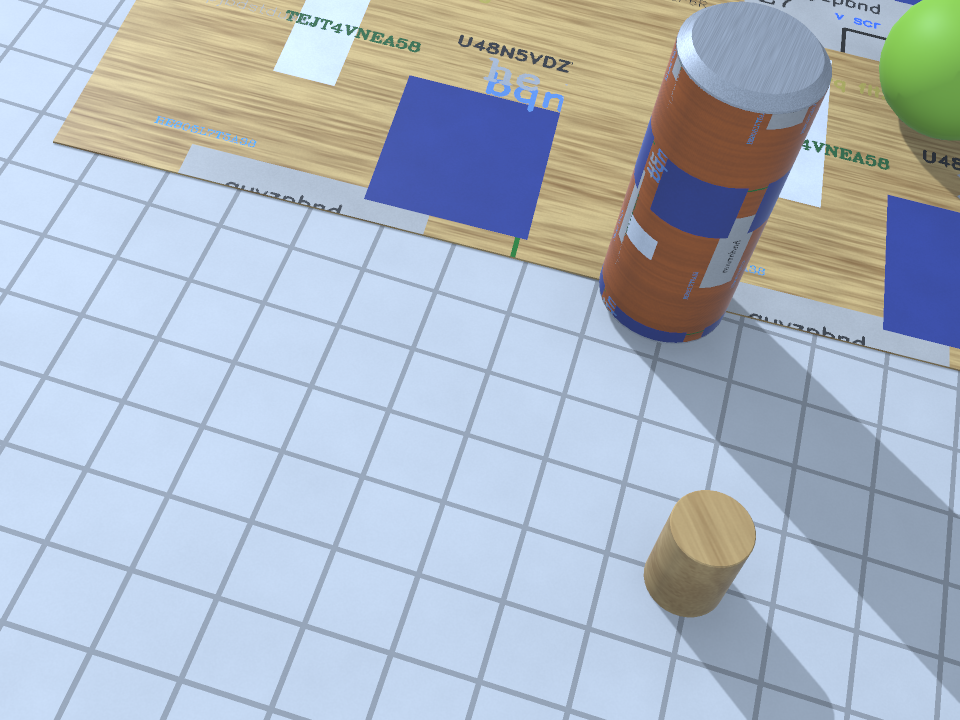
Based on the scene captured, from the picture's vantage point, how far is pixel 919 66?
1.930 feet

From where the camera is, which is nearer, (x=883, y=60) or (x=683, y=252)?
(x=683, y=252)

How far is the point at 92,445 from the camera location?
47.2 cm

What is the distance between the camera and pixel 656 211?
1.571ft

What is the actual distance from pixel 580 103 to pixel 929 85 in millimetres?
154

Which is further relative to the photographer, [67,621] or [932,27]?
[932,27]

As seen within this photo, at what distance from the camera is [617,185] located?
1.908 ft

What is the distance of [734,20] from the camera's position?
17.55 inches

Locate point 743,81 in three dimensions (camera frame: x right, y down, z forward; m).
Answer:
(0.085, -0.090, 0.428)

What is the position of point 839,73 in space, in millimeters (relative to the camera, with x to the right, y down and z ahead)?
(175, -139, 646)

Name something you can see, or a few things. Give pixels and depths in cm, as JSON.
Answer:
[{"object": "cylinder", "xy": [699, 553], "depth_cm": 43.5}]

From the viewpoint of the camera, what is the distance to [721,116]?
433 mm

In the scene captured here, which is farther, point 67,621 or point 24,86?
point 24,86

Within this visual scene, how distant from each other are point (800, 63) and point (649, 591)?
0.613ft

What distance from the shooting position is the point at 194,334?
0.506 meters

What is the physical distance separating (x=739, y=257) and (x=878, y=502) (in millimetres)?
107

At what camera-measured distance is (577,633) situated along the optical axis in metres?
0.455

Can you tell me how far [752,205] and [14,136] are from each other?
304 mm
